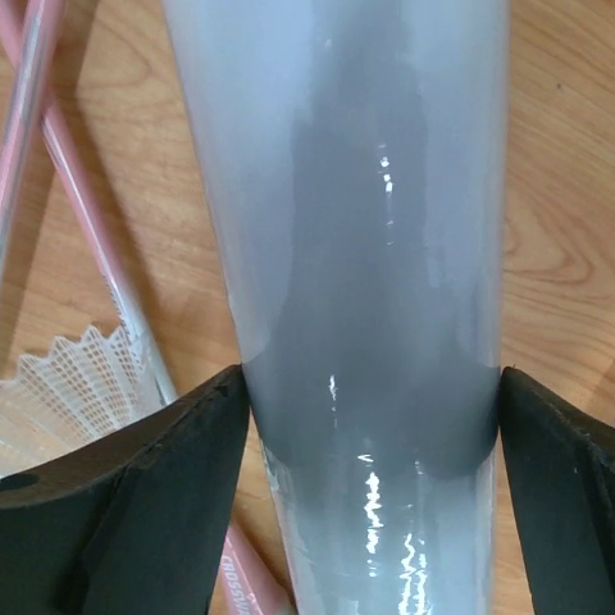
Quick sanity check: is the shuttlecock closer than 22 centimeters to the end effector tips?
Yes
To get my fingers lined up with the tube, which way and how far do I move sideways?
Left by 0.4 centimeters
